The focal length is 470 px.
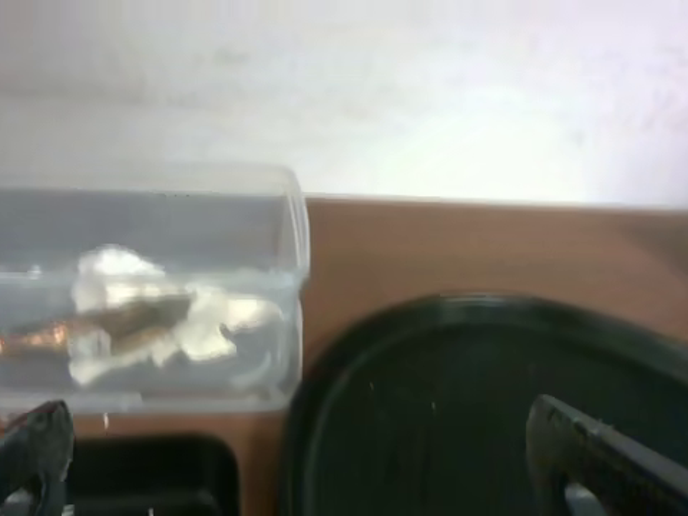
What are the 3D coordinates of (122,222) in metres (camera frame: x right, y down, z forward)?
(-0.215, -0.034, 0.434)

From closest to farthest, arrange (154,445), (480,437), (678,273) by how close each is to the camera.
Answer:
(154,445), (480,437), (678,273)

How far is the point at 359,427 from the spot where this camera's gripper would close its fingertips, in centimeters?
22.5

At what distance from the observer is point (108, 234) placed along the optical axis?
43.9 cm

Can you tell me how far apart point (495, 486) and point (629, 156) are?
55.0 cm

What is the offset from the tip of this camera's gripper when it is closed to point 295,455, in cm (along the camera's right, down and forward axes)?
(-1.9, 8.2, 17.6)

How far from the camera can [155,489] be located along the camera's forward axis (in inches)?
9.71

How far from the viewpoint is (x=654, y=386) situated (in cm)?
37.5

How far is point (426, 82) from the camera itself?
1.888 feet

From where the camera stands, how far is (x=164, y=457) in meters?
0.241

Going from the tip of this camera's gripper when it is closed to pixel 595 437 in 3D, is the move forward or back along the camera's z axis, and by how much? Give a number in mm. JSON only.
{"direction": "back", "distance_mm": 17}

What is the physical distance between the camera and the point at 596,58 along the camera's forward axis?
58.6cm

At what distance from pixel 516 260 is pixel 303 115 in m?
0.304

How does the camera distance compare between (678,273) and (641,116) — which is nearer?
(678,273)

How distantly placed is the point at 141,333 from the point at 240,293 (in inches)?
3.55

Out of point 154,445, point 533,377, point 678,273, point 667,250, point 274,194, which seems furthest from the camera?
point 667,250

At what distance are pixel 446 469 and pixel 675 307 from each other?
0.339 metres

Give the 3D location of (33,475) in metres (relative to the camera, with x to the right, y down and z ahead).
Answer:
(-0.054, 0.038, 0.076)

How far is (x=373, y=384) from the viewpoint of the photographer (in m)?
0.340

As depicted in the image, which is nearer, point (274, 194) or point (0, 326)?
point (0, 326)

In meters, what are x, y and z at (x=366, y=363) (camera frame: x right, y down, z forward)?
(0.016, 0.080, 0.358)

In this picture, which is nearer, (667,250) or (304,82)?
(304,82)

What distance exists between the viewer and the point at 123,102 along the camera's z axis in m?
0.539

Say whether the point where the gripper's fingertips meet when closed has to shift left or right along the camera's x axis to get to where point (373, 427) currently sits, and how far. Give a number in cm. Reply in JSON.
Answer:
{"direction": "right", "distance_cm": 2.8}

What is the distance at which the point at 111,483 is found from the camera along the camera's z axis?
240mm

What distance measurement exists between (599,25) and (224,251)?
507mm

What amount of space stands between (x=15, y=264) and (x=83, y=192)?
100 mm
